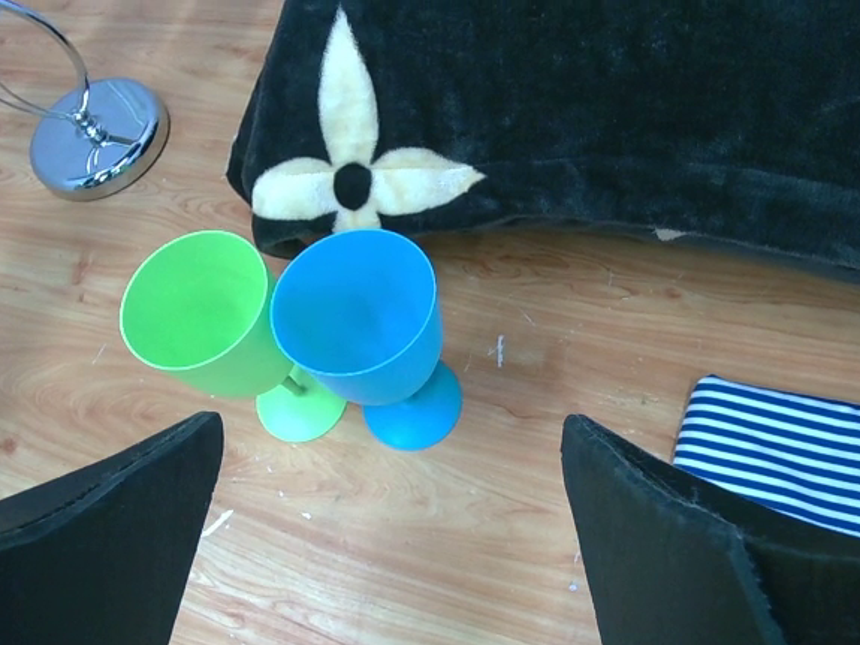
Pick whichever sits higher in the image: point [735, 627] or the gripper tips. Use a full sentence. The gripper tips are higher in the image.
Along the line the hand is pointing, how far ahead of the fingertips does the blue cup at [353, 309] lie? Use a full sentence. The approach depth from the fingertips to the blue cup at [353, 309] is about 16.7 cm.
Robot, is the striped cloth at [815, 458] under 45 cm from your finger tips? yes
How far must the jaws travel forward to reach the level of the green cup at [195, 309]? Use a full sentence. Moving straight along its axis, the tool tip reaches the level of the green cup at [195, 309] after 17.0 cm.
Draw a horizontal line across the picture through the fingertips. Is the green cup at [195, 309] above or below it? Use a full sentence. In the picture, the green cup at [195, 309] is above the fingertips.
